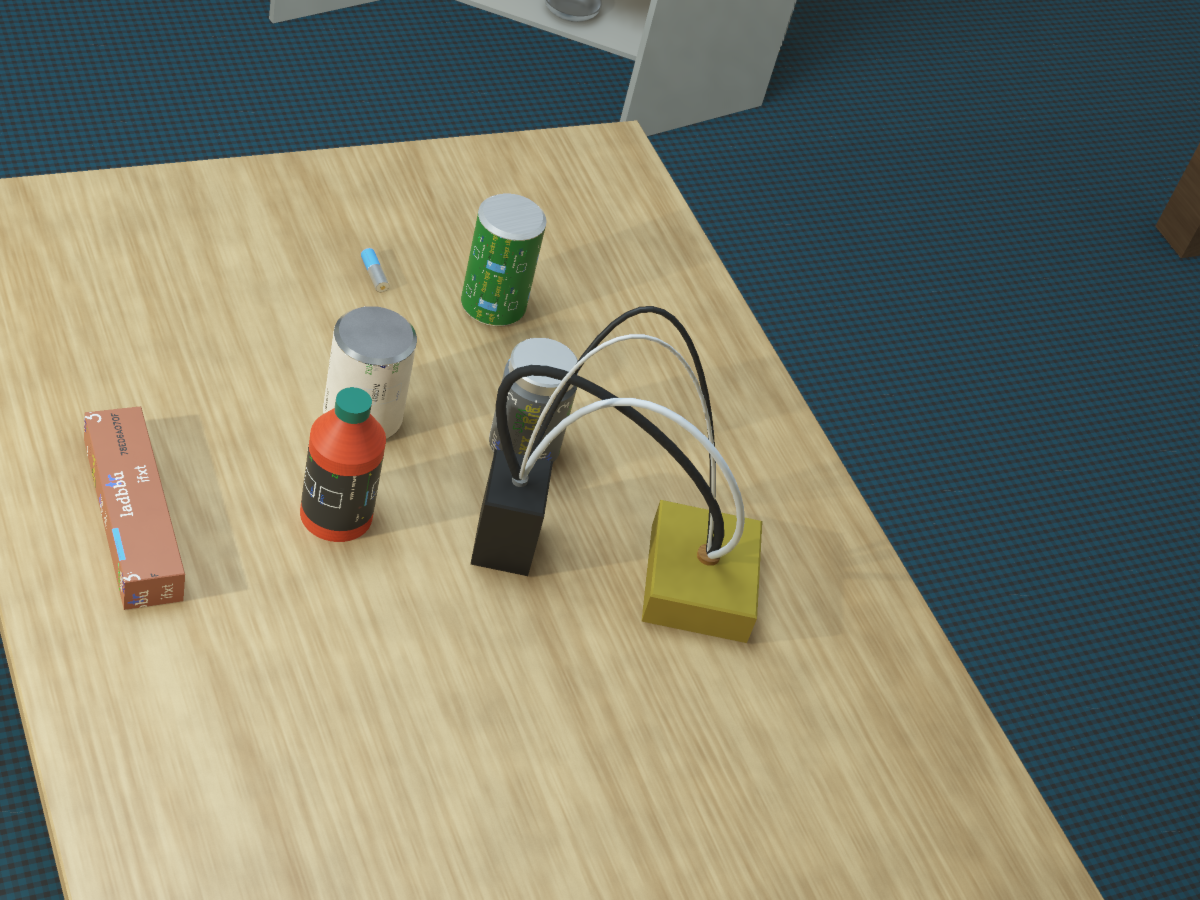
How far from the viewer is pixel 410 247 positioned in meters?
1.980

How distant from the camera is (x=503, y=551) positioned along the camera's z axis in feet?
5.561

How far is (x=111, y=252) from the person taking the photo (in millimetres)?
1889

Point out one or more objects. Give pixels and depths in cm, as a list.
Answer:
- bottle (343, 469): 163.3 cm
- battery (374, 270): 192.6 cm

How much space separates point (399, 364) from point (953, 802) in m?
0.609

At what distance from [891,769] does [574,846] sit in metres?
0.294

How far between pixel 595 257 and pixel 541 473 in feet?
1.332

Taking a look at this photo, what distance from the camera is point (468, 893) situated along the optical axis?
1.494m

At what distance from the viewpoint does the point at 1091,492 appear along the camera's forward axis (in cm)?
291.4

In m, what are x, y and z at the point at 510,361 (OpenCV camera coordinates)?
(-0.080, -0.079, 1.736)

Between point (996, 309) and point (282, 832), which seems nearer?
point (282, 832)

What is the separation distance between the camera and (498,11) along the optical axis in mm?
3436

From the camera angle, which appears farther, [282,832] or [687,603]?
[687,603]

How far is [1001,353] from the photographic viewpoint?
3.089 meters

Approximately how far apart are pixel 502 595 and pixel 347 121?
163.3cm

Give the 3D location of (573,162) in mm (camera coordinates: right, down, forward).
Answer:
(-29, -314, 2125)

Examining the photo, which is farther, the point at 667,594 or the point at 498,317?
the point at 498,317

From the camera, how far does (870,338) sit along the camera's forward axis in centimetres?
305.1
